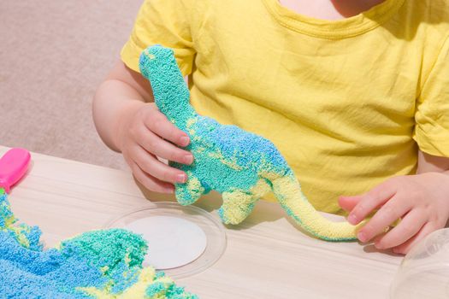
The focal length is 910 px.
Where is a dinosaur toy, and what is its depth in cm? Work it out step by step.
Location: (230, 158)
Opposite edges: (139, 66), (350, 240)
Span in the image = √((350 - 139)² + (240 - 66)²) = 273 px
True span ≈ 20.2 cm
Depth = focal length · true span / span in the image = 910 · 20.2 / 273 = 67.3 cm
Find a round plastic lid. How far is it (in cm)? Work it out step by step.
Location: (176, 237)
Opposite edges: (118, 217), (222, 253)
Span in the image = √((222 - 118)² + (253 - 217)²) = 110 px
True span ≈ 8.3 cm
Depth = focal length · true span / span in the image = 910 · 8.3 / 110 = 68.7 cm
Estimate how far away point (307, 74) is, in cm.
79.0
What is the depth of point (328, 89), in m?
0.793
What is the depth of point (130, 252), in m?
0.623
